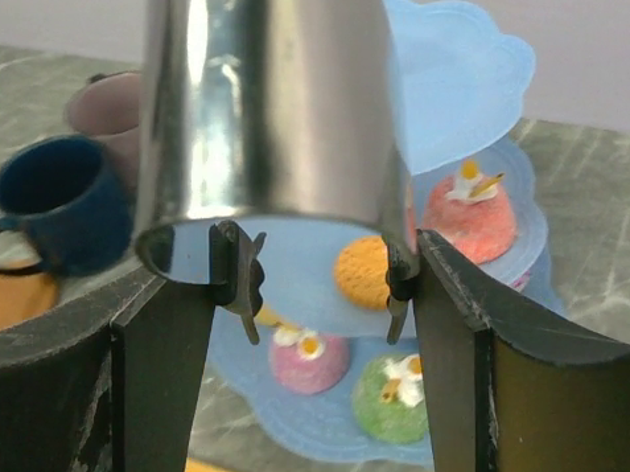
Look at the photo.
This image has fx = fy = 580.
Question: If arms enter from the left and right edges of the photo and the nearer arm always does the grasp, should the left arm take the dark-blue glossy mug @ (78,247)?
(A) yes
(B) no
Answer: (A)

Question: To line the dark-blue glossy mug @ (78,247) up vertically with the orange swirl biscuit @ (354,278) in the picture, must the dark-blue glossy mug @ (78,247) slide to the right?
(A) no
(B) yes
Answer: (B)

